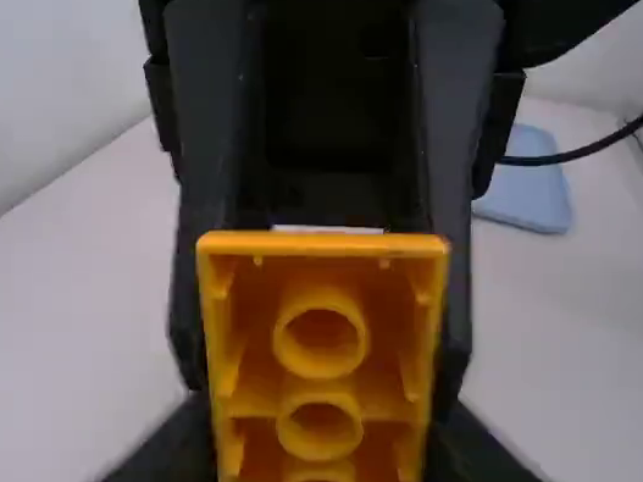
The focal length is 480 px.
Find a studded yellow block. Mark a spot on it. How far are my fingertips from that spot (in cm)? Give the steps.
Where the fingertips would meet: at (319, 392), depth ≈ 9.5 cm
Studded yellow block: at (323, 321), depth ≈ 7.2 cm
Ahead = object depth − fingertip depth = 7.2 − 9.5 = -2.3 cm
Right of the fingertips ≈ 0.1 cm
Down from the fingertips ≈ -1.9 cm
Total distance = √(ahead² + right² + down²) = √((-2.3)² + 0.1² + (-1.9)²) = 3.0 cm
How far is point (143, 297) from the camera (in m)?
0.383
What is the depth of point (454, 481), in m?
0.062
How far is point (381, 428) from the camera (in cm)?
7.5
